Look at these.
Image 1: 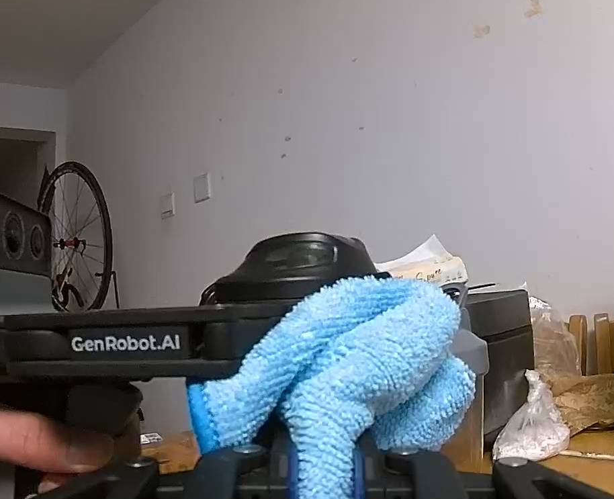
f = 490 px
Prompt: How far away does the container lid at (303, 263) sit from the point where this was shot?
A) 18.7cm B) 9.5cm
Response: A)

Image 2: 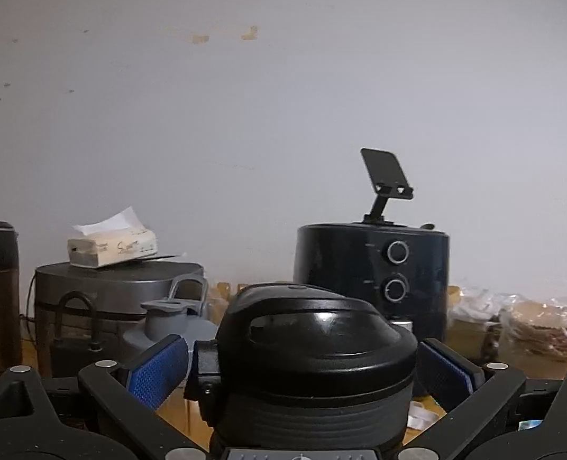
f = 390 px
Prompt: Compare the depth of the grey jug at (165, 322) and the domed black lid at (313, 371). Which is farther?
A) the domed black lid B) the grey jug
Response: B)

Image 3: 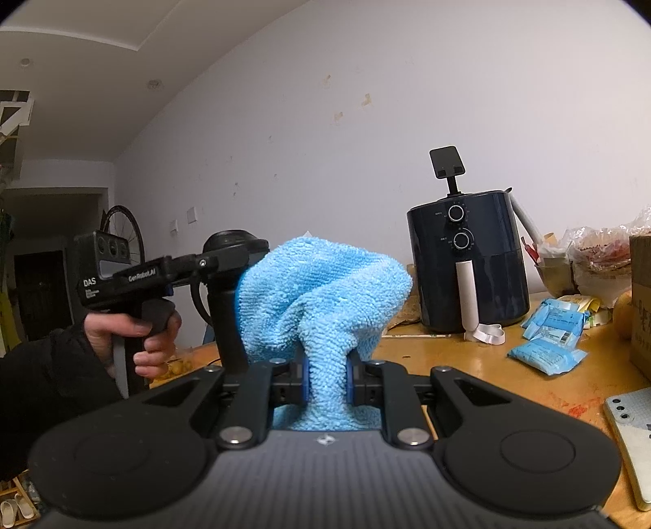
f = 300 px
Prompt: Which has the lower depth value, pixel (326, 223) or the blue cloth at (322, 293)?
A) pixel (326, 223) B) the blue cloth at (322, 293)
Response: B)

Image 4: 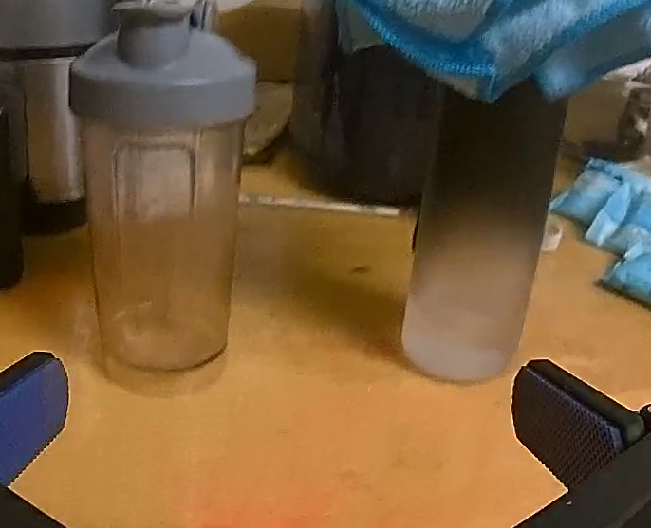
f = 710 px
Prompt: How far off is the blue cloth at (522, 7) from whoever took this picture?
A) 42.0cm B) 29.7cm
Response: B)

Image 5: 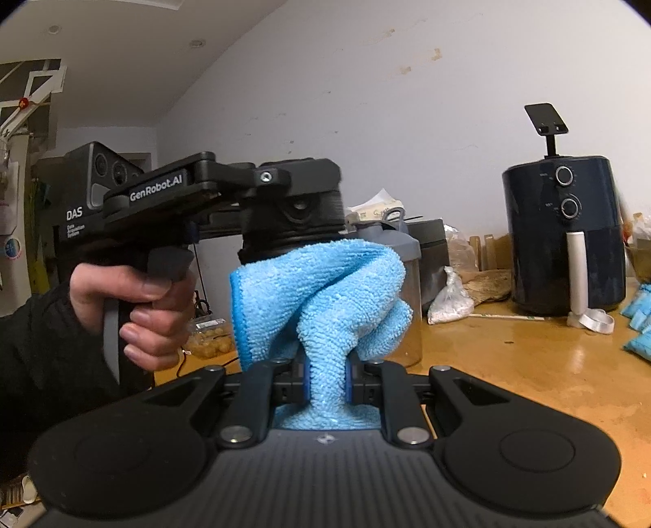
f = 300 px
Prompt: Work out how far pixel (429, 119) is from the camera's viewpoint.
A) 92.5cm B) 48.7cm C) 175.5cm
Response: A)

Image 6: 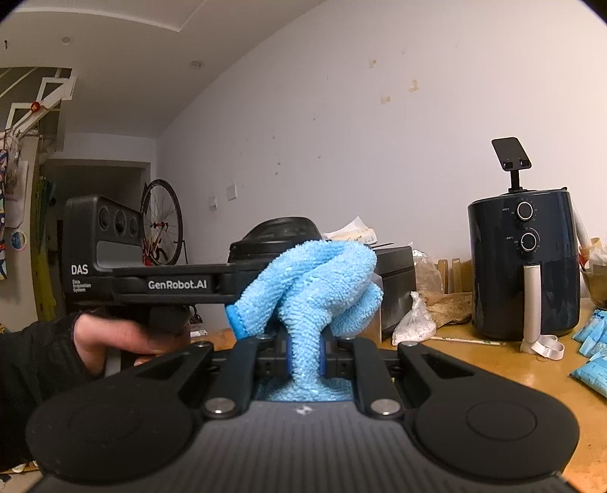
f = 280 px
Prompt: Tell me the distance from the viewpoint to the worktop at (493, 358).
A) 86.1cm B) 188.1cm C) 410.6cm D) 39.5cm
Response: D)

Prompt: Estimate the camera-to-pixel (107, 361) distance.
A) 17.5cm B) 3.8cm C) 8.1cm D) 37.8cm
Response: A)

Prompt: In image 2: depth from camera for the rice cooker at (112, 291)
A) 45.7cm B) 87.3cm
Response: A)

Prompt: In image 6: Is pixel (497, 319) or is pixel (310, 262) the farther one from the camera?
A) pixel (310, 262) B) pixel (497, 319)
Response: B)

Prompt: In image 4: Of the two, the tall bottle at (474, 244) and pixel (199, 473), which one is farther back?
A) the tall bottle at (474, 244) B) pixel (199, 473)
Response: A)

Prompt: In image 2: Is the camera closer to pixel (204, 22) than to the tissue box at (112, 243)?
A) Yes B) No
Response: B)

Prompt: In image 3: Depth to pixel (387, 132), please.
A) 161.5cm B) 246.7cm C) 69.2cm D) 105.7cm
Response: D)

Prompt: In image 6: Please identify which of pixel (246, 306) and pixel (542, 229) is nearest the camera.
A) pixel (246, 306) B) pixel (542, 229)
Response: A)

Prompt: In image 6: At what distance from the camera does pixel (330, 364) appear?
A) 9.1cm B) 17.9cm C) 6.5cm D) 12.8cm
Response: A)

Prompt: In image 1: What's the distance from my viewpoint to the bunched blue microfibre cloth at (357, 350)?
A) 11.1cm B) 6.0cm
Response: A)

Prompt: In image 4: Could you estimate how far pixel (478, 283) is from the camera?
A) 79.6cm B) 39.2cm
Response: B)

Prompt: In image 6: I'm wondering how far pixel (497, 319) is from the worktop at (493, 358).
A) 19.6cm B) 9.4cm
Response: B)

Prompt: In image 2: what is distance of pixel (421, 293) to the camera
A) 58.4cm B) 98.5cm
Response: A)

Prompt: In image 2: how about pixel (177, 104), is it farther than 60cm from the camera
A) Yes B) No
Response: A)

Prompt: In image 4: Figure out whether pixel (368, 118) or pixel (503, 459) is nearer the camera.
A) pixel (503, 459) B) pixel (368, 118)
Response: A)

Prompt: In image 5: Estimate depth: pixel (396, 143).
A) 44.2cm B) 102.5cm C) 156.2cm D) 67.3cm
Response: B)

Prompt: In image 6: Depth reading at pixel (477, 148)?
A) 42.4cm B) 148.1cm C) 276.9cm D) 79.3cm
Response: D)

